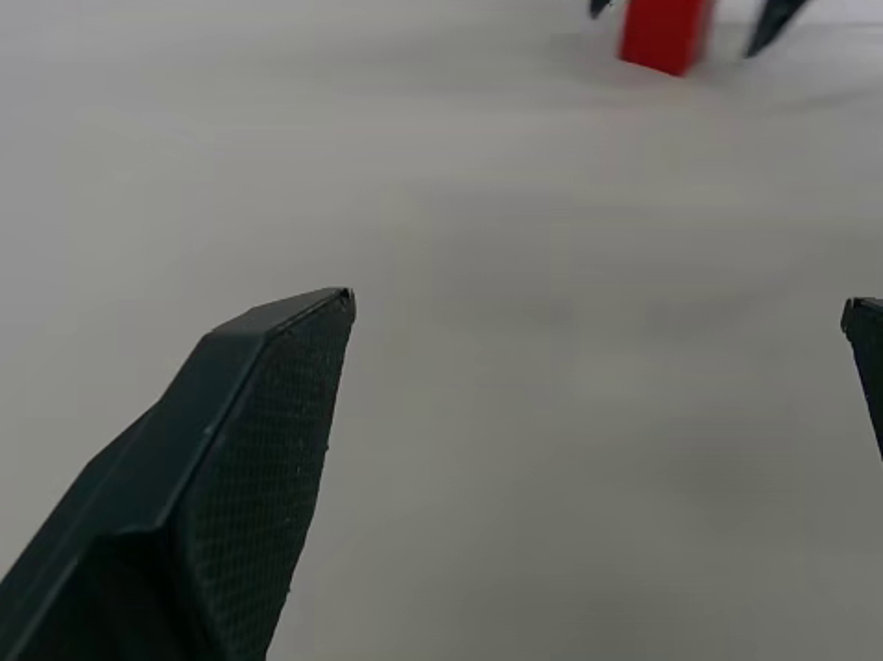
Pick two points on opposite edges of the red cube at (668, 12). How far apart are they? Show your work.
Real size ≈ 3.7 cm
Edge pixels: (629, 3), (712, 23)
Size in pixels = √((712 − 629)² + (23 − 3)²) = 85 px
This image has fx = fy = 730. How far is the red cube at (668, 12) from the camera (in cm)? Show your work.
Depth = focal length × real size / size in pixels = 730 × 3.7 / 85 = 31.8 cm
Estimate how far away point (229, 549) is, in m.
0.064
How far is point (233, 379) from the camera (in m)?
0.069
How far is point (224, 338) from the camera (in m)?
0.077
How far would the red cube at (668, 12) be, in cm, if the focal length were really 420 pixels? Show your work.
Depth = focal length × real size / size in pixels = 420 × 3.7 / 85 = 18.3 cm
